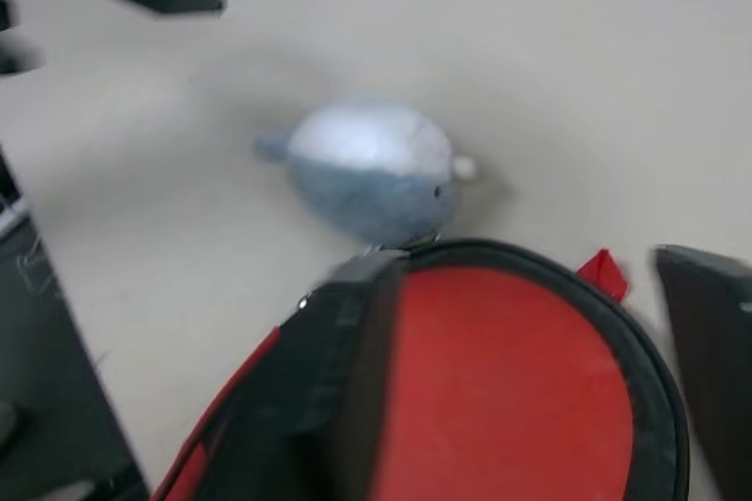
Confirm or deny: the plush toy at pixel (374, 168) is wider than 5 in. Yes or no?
No
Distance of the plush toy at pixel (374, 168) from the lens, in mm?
Depth: 249 mm.
